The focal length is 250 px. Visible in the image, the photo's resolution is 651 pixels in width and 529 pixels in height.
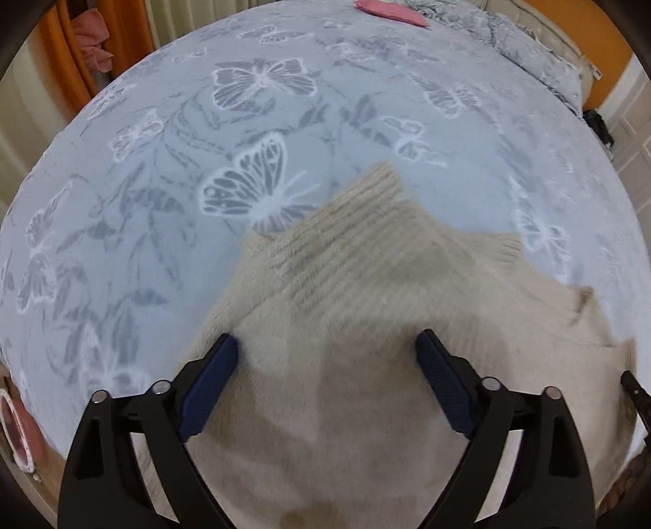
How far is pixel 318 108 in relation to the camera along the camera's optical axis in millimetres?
201

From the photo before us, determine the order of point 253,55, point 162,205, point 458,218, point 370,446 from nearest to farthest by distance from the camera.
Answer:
1. point 370,446
2. point 162,205
3. point 458,218
4. point 253,55

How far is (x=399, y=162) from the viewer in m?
0.184

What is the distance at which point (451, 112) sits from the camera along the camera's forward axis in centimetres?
23.8

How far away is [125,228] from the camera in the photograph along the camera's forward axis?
0.138 meters

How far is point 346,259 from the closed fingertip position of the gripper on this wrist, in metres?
0.040

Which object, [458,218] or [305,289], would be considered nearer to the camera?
[305,289]

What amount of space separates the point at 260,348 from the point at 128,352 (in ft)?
0.288

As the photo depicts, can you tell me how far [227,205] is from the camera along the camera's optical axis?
152mm

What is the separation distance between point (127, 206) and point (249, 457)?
18.9 cm

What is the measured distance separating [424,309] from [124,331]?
0.598 ft

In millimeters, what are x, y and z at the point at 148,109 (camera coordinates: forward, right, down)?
(188, -197, -174)

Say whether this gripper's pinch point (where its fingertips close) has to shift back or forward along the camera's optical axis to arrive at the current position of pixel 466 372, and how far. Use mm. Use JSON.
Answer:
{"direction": "back", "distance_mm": 53}

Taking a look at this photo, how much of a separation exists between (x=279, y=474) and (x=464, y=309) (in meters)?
0.144

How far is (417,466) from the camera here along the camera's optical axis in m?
0.104

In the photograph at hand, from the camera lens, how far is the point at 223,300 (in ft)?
0.419

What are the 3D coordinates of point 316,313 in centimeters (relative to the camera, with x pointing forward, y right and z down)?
(12.7, -0.4, 2.5)

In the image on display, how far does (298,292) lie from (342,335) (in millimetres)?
31

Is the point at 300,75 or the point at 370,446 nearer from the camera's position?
the point at 370,446

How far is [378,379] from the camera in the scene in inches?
4.74

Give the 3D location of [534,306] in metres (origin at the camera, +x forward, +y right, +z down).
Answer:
(0.144, 0.165, 0.033)

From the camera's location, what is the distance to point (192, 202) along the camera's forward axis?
15.0 cm

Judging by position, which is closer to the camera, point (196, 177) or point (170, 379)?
point (170, 379)

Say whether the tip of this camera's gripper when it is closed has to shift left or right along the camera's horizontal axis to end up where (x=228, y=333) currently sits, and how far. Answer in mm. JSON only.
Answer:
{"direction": "left", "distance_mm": 46}

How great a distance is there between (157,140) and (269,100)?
0.113 meters

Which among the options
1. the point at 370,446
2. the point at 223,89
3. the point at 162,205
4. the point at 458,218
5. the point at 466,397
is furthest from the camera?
the point at 223,89

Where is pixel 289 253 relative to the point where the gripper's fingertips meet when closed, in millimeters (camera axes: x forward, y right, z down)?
(5, -19, -41)
